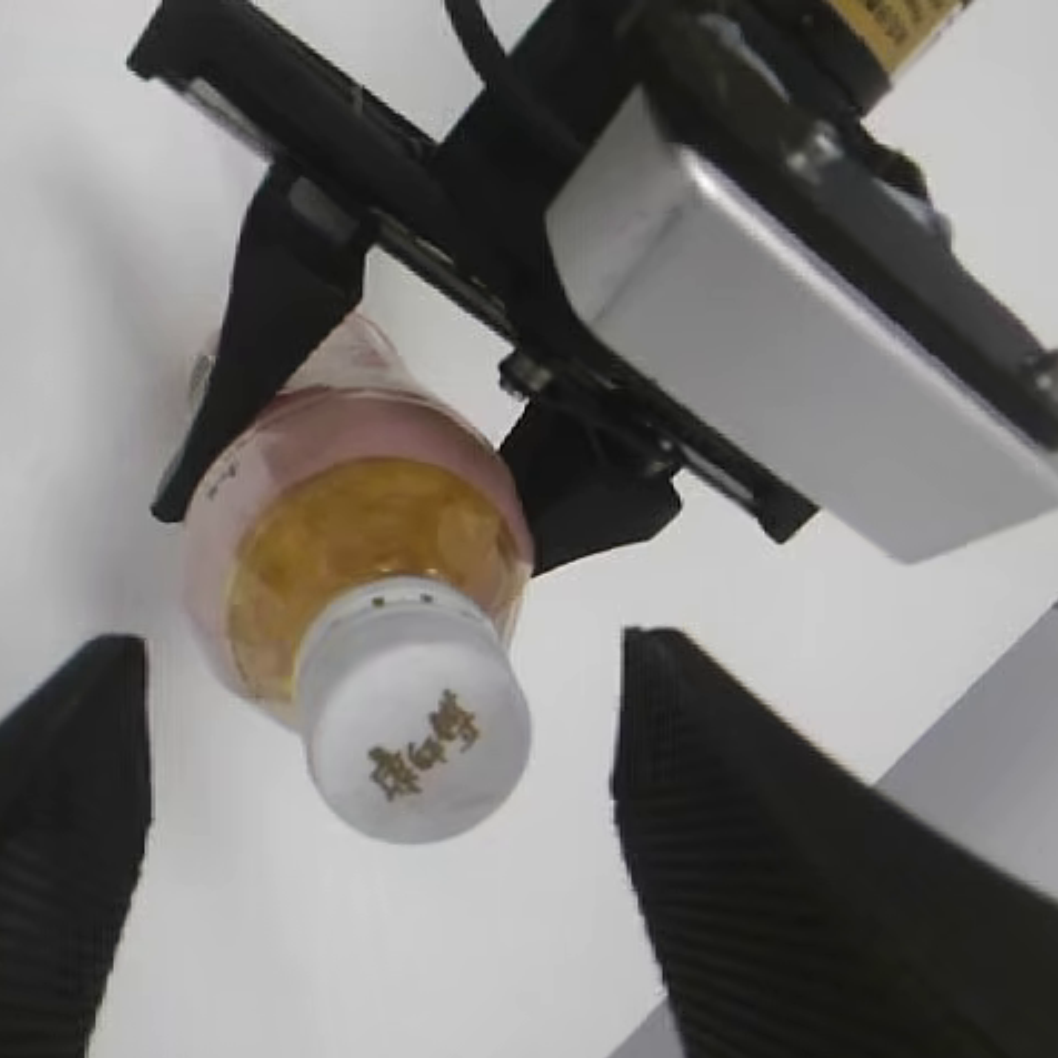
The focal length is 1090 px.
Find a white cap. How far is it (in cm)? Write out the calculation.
Position in the image: (414, 716)
Edge pixels: (306, 736), (517, 683)
Span in the image = sqrt((517 - 306)^2 + (736 - 683)^2) = 218 px
Real span ≈ 3.1 cm
Distance = focal length * real span / span in the image = 1090 * 3.1 / 218 = 15.5 cm
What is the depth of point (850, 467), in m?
0.158
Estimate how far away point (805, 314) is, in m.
0.142
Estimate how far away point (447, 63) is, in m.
0.388
